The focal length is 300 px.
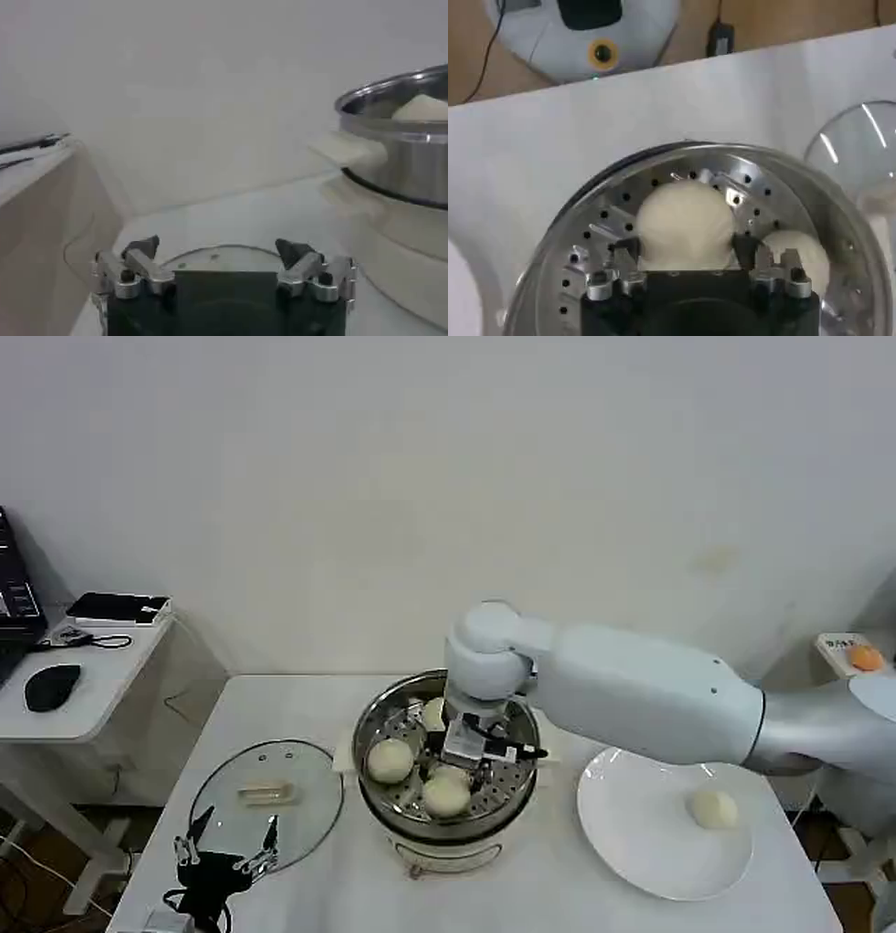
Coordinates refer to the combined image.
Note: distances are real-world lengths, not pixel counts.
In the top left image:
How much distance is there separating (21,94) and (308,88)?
60.8cm

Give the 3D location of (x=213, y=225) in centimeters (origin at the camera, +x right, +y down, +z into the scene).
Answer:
(-2.1, 11.7, 60.9)

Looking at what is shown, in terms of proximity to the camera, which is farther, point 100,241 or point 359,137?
point 100,241

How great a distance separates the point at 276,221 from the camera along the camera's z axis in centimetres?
57.3

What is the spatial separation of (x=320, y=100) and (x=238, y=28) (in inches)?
8.96

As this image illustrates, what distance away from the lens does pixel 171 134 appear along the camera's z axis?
0.661 meters

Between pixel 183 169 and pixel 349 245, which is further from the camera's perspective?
pixel 183 169

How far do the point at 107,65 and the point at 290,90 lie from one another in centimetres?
38.5

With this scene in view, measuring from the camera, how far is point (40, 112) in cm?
62.5

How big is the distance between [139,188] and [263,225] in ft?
1.013

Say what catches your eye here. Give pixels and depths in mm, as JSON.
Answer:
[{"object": "baozi", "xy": [426, 110], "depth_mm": 387}]

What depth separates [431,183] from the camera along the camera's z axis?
26.3cm

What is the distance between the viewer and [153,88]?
0.625 metres

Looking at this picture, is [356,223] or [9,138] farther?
[9,138]

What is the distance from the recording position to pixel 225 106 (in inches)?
25.50

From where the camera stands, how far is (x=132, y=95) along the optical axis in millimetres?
627

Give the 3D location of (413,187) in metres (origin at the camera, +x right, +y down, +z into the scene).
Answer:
(0.166, 0.017, 0.277)

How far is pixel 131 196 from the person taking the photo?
70.5cm
